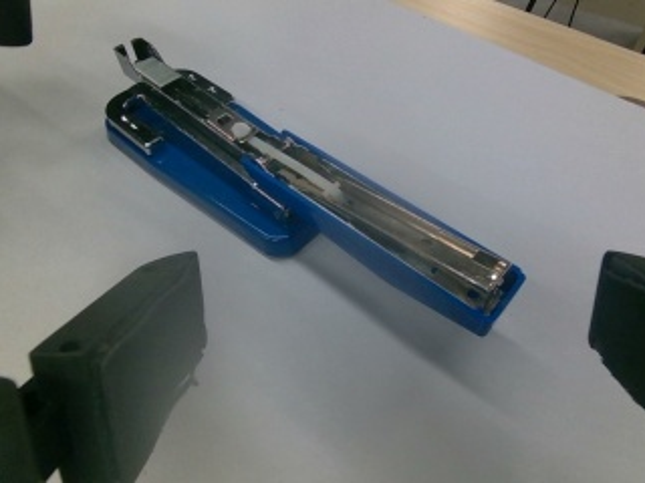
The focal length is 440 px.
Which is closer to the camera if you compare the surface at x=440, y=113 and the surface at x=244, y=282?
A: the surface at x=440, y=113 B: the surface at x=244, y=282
B
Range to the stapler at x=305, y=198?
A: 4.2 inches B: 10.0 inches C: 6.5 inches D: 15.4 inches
C
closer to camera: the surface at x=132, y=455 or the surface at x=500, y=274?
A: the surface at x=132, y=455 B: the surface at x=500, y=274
A
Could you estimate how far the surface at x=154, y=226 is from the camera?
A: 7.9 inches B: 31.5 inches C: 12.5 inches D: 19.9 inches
A
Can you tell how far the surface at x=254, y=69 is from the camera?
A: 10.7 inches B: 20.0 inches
A
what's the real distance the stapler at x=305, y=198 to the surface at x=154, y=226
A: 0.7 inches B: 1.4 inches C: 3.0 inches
C
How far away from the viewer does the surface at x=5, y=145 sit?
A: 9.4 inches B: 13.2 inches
A
